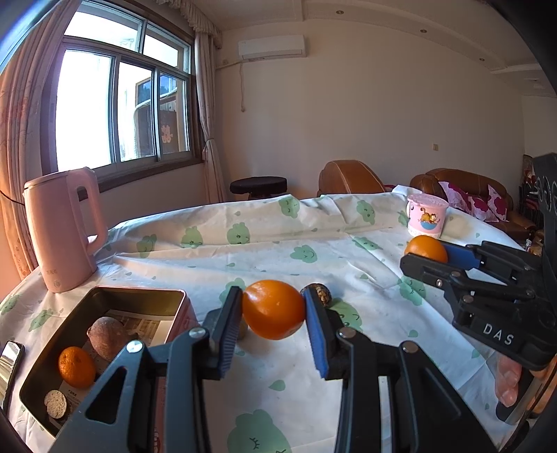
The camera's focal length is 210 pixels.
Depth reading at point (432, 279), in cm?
It's roughly 11.1 cm from the lens.
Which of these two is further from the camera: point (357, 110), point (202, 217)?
My answer is point (357, 110).
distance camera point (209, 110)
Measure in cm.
That's 194.8 cm.
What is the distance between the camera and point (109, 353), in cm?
Looks like 13.2 cm.
